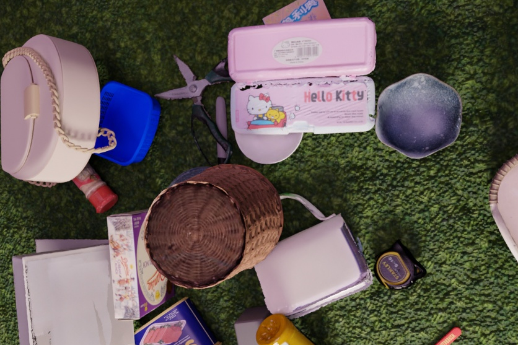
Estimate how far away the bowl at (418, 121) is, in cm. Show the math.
Edge pixels: (375, 118), (462, 117)
True size ≈ 11.6 cm
Size in pixels = √((462 − 375)² + (118 − 117)²) = 87 px
Focal length ≈ 570 px
Depth = focal length × true size ÷ size in pixels = 570 × 11.6 ÷ 87 = 76.0 cm
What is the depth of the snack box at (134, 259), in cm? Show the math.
Edge pixels: (129, 212), (139, 318)
True size ≈ 15.9 cm
Size in pixels = √((139 − 129)² + (318 − 212)²) = 106 px
Depth = focal length × true size ÷ size in pixels = 570 × 15.9 ÷ 106 = 85.5 cm
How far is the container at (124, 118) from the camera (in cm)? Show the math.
Edge pixels: (124, 84), (124, 166)
True size ≈ 12.7 cm
Size in pixels = 166 − 84 = 82 px
Depth = focal length × true size ÷ size in pixels = 570 × 12.7 ÷ 82 = 88.3 cm
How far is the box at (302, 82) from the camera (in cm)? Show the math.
Edge pixels: (228, 68), (374, 68)
True size ≈ 20.1 cm
Size in pixels = 374 − 228 = 146 px
Depth = focal length × true size ÷ size in pixels = 570 × 20.1 ÷ 146 = 78.5 cm
